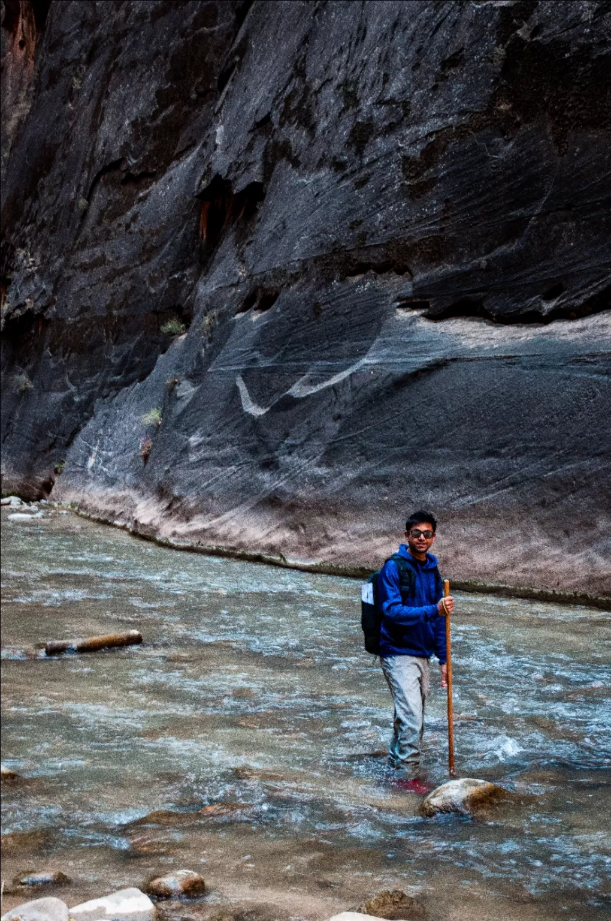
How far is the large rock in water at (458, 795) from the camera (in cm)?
447.7
